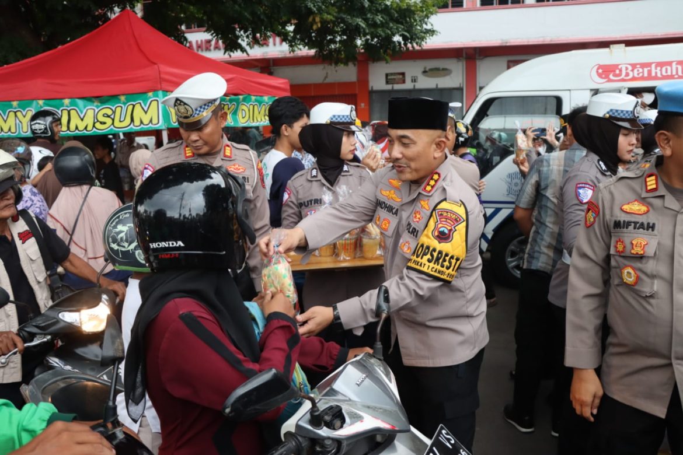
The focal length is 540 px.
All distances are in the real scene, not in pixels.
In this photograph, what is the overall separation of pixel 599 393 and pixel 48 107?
6165mm

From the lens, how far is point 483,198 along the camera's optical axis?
6629 mm

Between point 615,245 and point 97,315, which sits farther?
point 97,315

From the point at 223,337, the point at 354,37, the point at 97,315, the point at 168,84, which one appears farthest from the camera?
the point at 354,37

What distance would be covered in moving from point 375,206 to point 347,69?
1816 centimetres

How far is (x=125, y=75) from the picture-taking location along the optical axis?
6.01 m

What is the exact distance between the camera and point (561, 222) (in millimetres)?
3475

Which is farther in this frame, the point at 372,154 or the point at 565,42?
the point at 565,42

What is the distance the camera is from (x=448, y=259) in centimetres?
225

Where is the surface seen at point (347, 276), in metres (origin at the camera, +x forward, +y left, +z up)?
(3.67, -0.04, -0.34)

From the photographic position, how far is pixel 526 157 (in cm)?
559

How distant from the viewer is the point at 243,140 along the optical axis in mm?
12234

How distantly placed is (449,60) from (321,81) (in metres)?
4.81

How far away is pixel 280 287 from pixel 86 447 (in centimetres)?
103

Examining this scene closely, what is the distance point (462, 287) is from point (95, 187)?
3.10 m

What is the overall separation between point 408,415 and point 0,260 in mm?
2261

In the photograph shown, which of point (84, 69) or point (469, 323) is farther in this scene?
point (84, 69)

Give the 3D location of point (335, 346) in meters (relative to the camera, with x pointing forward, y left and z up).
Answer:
(2.41, 0.03, -0.54)

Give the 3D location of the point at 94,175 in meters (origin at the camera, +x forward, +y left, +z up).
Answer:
(4.25, 1.96, 0.41)

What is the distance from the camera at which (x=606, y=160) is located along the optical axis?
3.29 meters

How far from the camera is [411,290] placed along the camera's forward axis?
7.43ft

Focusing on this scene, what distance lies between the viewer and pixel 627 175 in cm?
219

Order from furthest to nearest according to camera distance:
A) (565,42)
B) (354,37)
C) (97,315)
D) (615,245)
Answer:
(565,42) > (354,37) > (97,315) > (615,245)
